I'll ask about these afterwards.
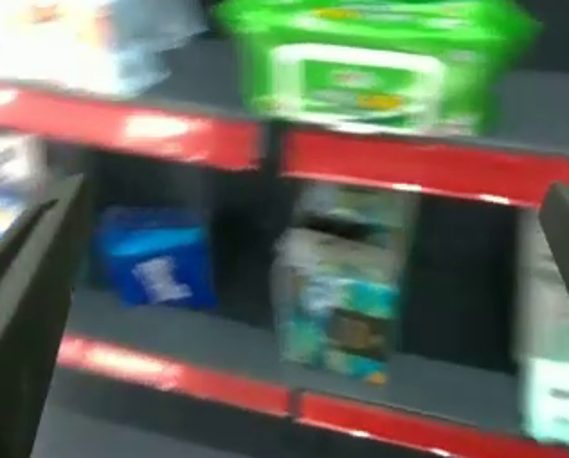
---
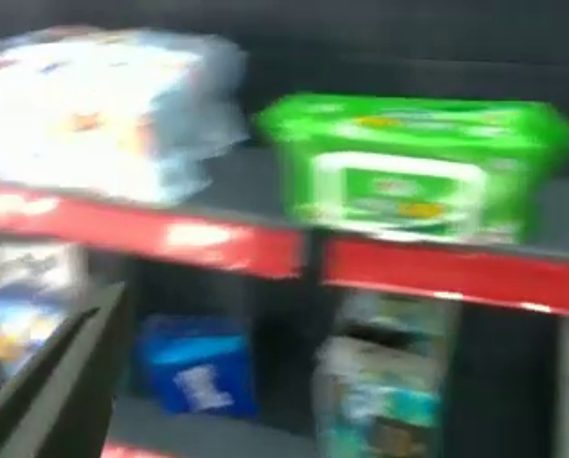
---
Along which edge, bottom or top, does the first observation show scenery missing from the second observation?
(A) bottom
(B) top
A
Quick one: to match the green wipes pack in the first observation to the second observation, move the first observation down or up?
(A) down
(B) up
A
